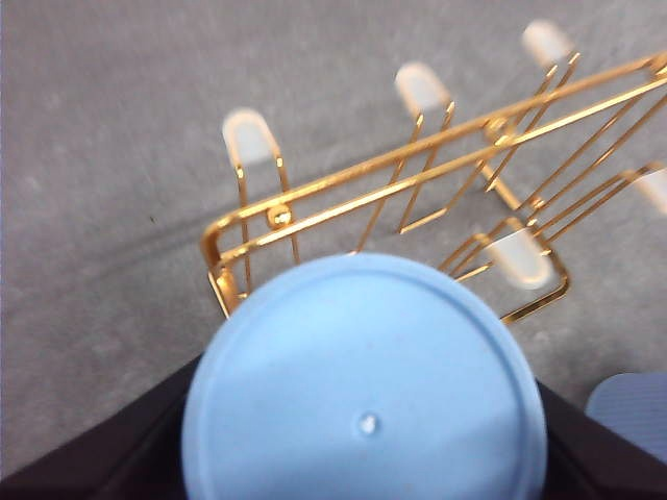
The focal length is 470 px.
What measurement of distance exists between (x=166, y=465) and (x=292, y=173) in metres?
0.302

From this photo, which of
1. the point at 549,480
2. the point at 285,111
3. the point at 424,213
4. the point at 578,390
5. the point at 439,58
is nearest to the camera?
the point at 549,480

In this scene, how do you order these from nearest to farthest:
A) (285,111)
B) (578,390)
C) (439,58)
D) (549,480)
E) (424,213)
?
1. (549,480)
2. (578,390)
3. (424,213)
4. (285,111)
5. (439,58)

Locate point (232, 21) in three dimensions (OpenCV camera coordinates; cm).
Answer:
(-10.1, -20.3, 42.4)

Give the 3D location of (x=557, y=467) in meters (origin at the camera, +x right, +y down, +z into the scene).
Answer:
(0.033, 0.034, 0.075)

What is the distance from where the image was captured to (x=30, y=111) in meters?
0.363

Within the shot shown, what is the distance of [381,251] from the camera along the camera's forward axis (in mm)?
343

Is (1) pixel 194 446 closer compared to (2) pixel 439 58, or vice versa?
(1) pixel 194 446

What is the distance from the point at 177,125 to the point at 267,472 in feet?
1.132

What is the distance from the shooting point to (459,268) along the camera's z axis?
0.341 metres

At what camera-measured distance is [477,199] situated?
1.217 feet

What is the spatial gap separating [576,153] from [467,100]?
0.101m

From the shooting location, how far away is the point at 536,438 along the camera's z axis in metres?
0.080

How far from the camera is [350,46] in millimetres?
427

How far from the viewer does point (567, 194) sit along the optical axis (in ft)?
1.258

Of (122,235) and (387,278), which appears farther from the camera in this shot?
(122,235)

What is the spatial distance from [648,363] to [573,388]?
0.061m

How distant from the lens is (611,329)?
33.9cm

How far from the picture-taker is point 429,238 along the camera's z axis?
0.352 meters

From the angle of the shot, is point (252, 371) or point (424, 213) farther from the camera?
point (424, 213)

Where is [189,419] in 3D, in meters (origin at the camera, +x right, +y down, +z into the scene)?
(-0.026, 0.028, 0.078)

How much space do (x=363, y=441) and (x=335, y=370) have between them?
0.48 inches

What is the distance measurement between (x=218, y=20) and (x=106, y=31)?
93mm
